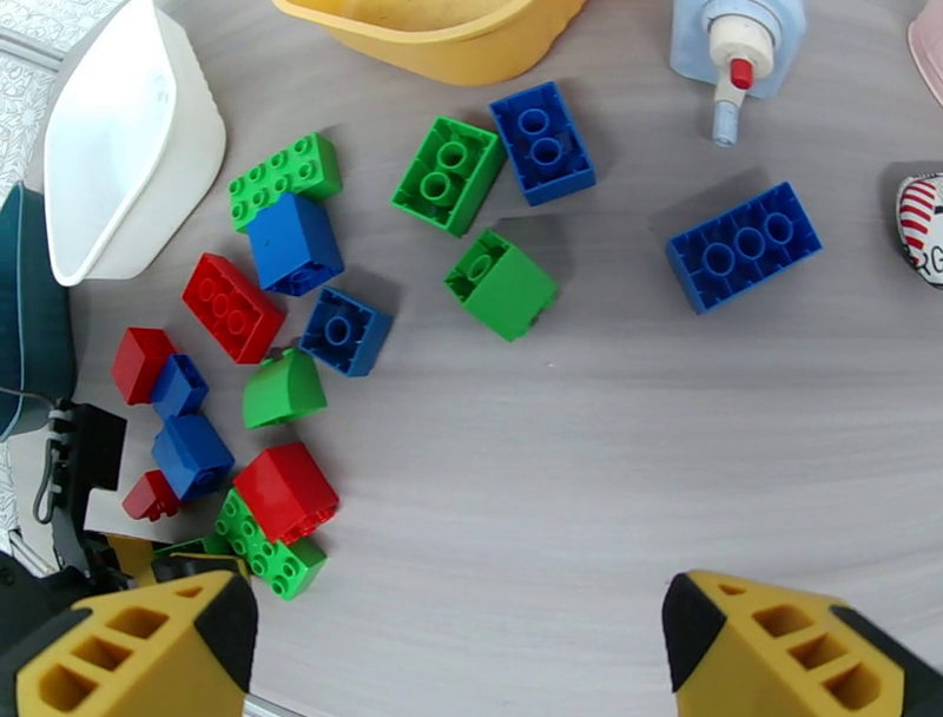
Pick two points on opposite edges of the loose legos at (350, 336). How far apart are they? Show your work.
Physical size ≈ 3.7 cm
Edge pixels: (308, 318), (380, 350)
Apparent size = √((380 − 308)² + (350 − 318)²) = 79 px
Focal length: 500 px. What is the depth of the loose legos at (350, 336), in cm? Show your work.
Depth = focal length × physical size / apparent size = 500 × 3.7 / 79 = 23.4 cm
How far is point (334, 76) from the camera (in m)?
0.25
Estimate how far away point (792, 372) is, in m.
0.18
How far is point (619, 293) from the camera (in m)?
0.20
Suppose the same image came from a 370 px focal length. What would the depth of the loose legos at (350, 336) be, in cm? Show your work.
Depth = focal length × physical size / apparent size = 370 × 3.7 / 79 = 17.3 cm
